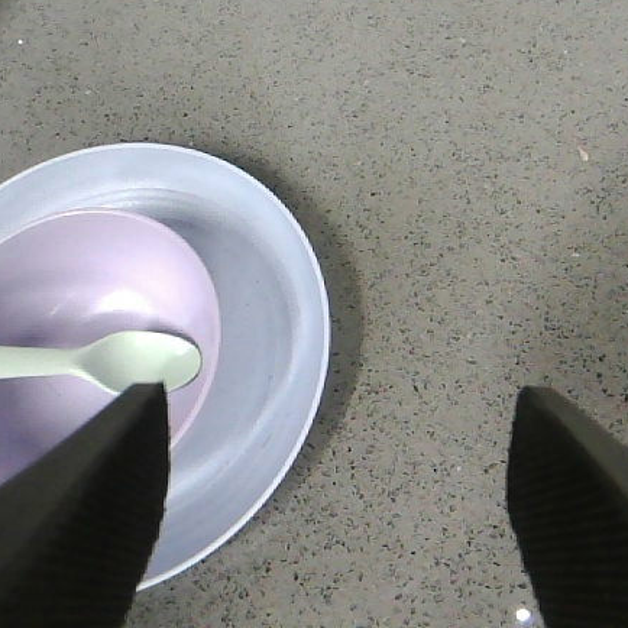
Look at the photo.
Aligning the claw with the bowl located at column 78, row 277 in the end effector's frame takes 130 mm left and 66 mm down.
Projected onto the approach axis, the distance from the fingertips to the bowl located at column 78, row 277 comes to 232 mm.
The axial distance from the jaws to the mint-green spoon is 199 mm.
